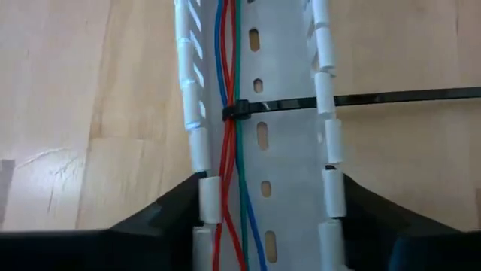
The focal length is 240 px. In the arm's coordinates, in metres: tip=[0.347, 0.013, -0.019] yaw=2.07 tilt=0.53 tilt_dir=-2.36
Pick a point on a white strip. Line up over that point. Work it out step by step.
White strip: pixel (209, 184)
Going straight down, the gripper lands at: (265, 180)
Gap right in the picture ~ -0.018 m
Gap up in the picture ~ -0.002 m
Picture right, in the arm's axes = (cos(yaw), sin(yaw)) = (cos(2.07), sin(2.07)) = (-0.479, 0.878)
Picture up, in the arm's axes = (-sin(yaw), cos(yaw)) = (-0.878, -0.479)
Move = gap right * picture right + gap up * picture up = -0.018 * (-0.479, 0.878) + (-0.002) * (-0.878, -0.479) = (0.010, -0.015) m
Target = tip + move = (0.347, 0.013) + (0.010, -0.015) = (0.357, -0.002) m
Distance to move = sqrt(0.010**2 + (-0.015)**2) = 0.018 m
Lined up already (within 0.02 m)? 0.018 < 0.02, so yes
